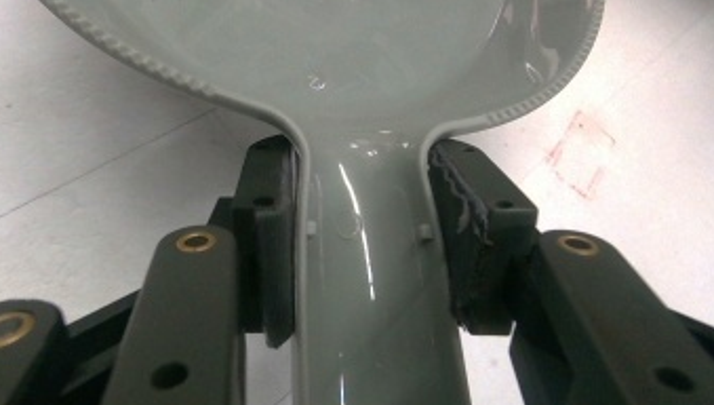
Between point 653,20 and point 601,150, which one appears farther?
point 653,20

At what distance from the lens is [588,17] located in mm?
140

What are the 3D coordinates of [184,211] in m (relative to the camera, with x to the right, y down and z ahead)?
(-0.056, 0.003, 0.145)

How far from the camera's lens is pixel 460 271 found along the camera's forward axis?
0.09 metres

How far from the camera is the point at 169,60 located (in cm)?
11.1

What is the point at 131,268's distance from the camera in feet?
0.44

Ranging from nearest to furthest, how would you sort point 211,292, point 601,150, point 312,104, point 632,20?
point 211,292 → point 312,104 → point 601,150 → point 632,20

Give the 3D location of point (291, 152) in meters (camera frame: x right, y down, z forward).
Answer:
(-0.015, -0.011, 0.105)

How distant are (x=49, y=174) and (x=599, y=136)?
0.23 metres

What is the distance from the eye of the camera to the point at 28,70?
14.4 cm

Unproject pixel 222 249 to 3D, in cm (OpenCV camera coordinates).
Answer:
(-2.2, 0.8, 7.3)

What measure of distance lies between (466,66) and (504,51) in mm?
12

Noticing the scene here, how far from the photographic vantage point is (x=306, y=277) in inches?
3.44

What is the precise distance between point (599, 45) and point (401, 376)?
244 millimetres

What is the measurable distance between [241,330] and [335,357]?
0.02 m

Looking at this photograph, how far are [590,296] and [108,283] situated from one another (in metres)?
0.12

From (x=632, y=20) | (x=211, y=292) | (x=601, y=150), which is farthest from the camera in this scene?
(x=632, y=20)

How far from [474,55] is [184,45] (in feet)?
0.29

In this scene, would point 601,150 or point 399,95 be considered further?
point 601,150

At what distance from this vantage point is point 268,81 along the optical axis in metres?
0.13

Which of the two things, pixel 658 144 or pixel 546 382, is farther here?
pixel 658 144

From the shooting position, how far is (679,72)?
27.2 centimetres

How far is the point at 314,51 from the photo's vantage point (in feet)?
0.45
